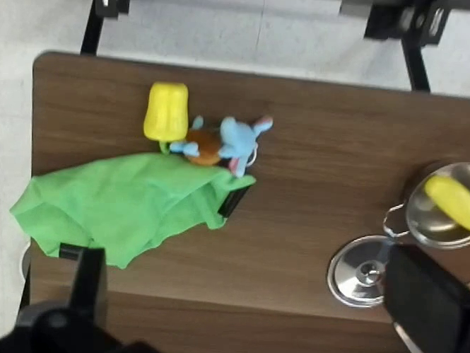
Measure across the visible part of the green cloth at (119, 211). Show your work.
Real span ~ 26.7 cm
Endpoints: (29, 235), (252, 177)
Span in pixels = sqrt((252 - 29)**2 + (235 - 177)**2) = 230 px
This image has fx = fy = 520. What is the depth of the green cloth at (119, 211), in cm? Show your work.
Distance from the camera = focal length * real span / span in pixels = 520 * 26.7 / 230 = 60.4 cm
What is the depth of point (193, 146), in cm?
51.4
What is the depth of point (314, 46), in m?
1.164
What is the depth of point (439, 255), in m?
0.596
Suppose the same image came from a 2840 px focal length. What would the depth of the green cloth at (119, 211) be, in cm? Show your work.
Distance from the camera = focal length * real span / span in pixels = 2840 * 26.7 / 230 = 329.7 cm
